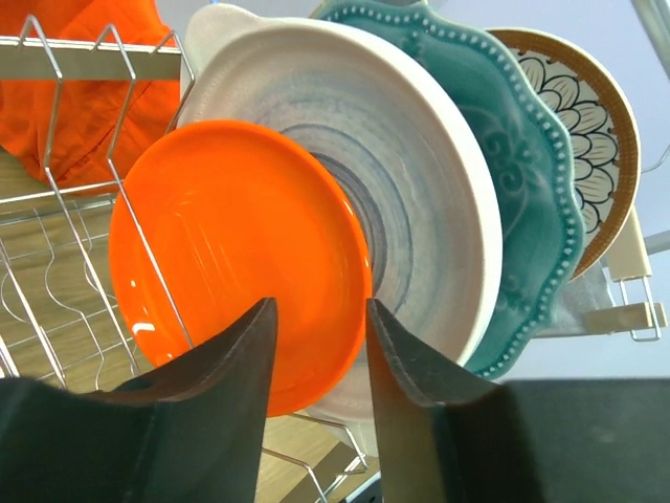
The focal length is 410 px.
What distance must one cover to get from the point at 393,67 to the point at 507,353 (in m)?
0.14

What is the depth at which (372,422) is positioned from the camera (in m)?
0.20

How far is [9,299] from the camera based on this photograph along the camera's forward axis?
0.43 metres

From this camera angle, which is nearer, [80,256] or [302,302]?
[302,302]

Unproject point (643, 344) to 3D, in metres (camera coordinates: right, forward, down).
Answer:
(0.481, 0.638, 0.138)

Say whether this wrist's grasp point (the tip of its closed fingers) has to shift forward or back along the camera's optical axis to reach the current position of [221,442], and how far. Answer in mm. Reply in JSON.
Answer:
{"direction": "back", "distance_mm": 72}

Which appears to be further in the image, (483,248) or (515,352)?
(515,352)

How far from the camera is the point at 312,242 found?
190 millimetres

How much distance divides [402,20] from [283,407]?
189mm

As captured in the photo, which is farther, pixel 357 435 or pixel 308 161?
pixel 357 435

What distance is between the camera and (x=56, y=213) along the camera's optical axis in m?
0.48

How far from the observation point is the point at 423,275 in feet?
0.55

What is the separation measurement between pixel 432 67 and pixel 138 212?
0.16m

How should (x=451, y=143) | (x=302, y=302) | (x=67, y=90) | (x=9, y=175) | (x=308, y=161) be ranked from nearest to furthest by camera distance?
(x=451, y=143)
(x=308, y=161)
(x=302, y=302)
(x=67, y=90)
(x=9, y=175)

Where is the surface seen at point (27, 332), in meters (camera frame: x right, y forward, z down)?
(-0.334, 0.437, 0.082)

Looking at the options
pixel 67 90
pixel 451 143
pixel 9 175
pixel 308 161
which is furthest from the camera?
pixel 9 175

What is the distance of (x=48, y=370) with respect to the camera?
439 millimetres

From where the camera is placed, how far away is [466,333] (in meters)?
0.15

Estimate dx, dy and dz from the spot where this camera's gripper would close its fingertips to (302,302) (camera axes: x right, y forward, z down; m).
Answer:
(-0.011, 0.049, 0.003)

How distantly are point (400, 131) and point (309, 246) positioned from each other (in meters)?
0.07

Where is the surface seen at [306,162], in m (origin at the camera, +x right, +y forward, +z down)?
(-0.014, 0.177, -0.040)

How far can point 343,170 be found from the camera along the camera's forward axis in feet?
0.58

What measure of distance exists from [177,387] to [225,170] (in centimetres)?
14.3

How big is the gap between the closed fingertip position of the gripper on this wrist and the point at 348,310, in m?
0.04

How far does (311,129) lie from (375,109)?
0.04m

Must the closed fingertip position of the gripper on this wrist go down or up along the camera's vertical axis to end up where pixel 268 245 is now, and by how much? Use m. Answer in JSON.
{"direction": "up", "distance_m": 0.024}

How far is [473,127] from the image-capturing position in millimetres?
179
